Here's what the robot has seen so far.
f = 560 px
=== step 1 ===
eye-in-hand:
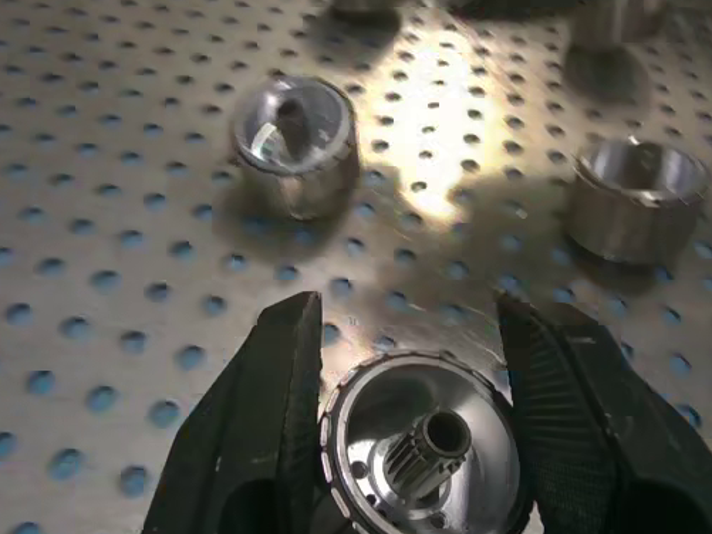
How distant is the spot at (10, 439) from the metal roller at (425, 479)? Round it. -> 9 centimeters
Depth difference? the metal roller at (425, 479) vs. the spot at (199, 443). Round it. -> 2 centimeters
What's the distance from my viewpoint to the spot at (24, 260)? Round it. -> 15 centimeters
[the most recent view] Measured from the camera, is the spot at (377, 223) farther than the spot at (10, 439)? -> Yes
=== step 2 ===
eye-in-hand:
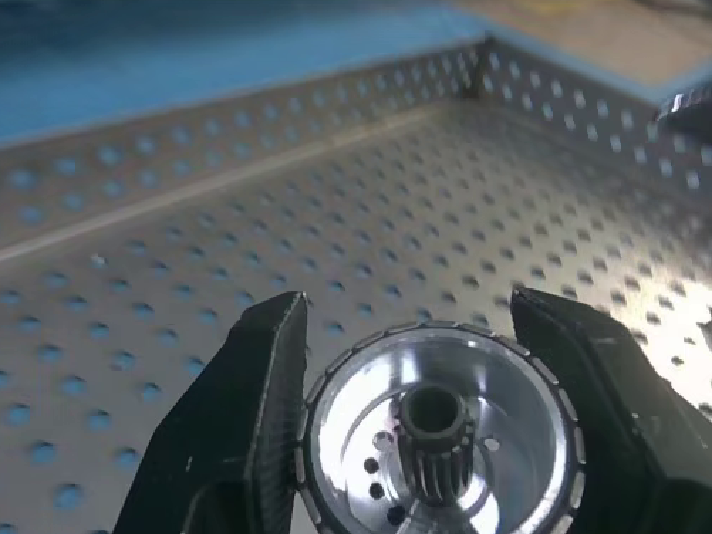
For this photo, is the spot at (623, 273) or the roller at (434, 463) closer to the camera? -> The roller at (434, 463)
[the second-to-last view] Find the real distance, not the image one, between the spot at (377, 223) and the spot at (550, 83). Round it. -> 11 centimeters
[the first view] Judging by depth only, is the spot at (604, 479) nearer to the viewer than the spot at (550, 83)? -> Yes
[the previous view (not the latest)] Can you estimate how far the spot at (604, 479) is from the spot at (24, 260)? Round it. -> 15 centimeters
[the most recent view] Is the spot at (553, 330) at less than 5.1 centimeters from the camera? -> No
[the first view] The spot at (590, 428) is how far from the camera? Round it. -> 7 centimeters
